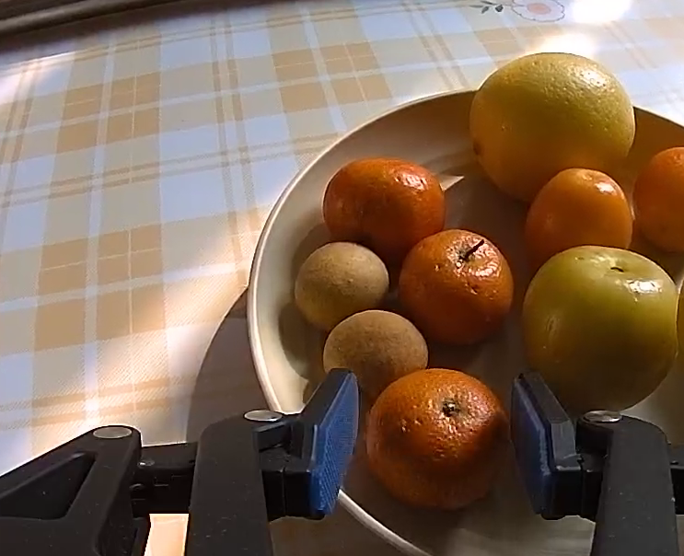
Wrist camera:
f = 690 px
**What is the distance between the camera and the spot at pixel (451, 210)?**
10in.

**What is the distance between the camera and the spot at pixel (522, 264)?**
9in.

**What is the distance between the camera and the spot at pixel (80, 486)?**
4in.

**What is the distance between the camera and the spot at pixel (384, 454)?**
7in.

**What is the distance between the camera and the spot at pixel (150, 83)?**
12in.

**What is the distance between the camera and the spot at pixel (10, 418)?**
8in.

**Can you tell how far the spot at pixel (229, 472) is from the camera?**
4in.

